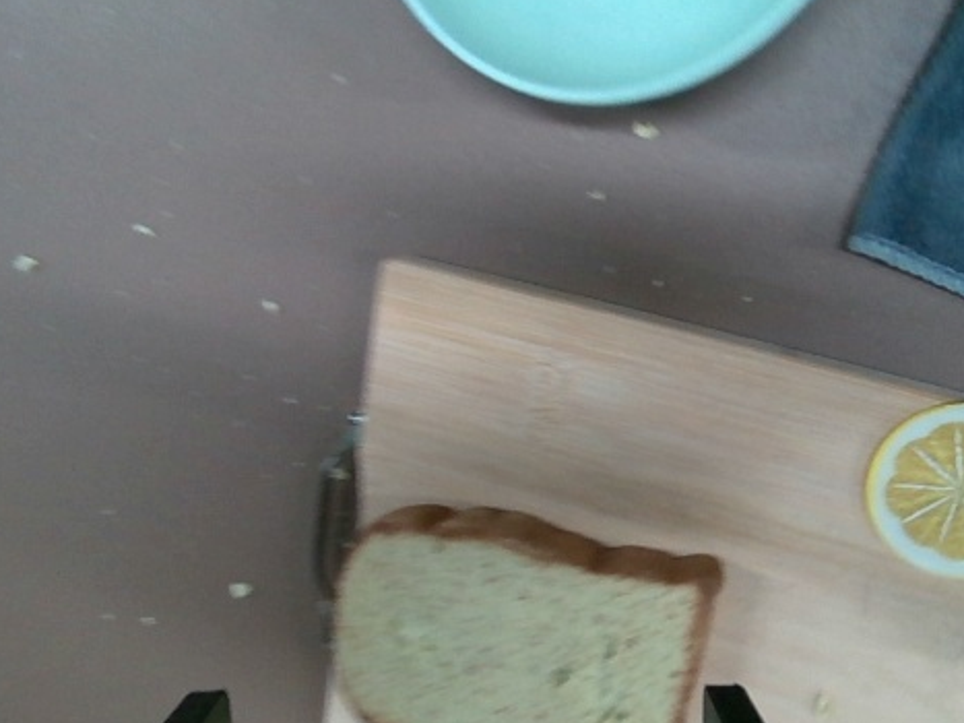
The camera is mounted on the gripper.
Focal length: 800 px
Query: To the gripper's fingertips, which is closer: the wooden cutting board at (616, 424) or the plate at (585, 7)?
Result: The wooden cutting board.
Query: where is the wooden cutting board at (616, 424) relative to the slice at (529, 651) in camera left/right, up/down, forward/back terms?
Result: Right 30 millimetres, then up 84 millimetres, then back 16 millimetres.
